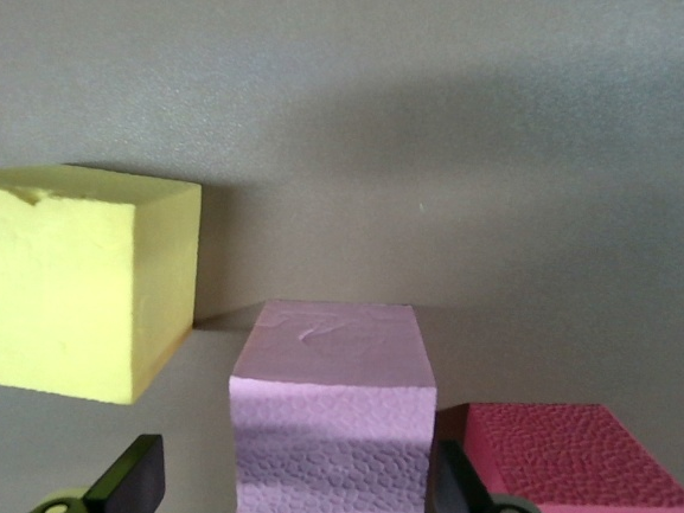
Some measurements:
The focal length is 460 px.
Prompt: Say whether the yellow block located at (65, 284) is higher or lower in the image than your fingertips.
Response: Higher

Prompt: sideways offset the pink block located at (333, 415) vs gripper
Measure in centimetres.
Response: Right 1.2 centimetres

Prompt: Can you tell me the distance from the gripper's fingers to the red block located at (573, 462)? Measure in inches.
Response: 3.9 inches

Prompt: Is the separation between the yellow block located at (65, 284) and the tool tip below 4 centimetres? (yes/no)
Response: No

